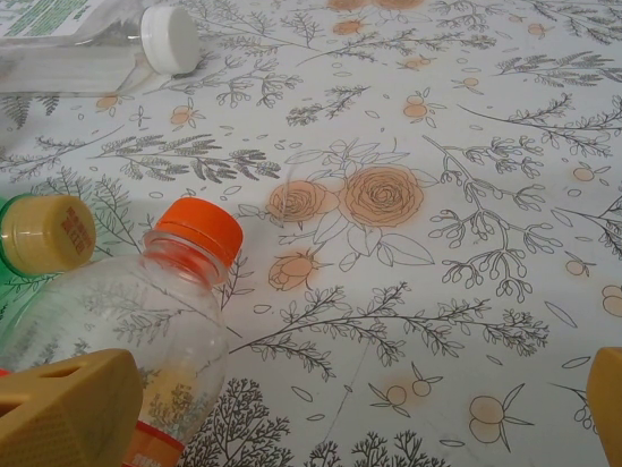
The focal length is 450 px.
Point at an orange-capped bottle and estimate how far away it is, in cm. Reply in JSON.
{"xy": [147, 305], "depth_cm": 13.7}
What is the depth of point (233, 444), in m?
0.148
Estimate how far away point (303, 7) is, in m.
0.343
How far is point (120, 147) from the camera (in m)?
0.251
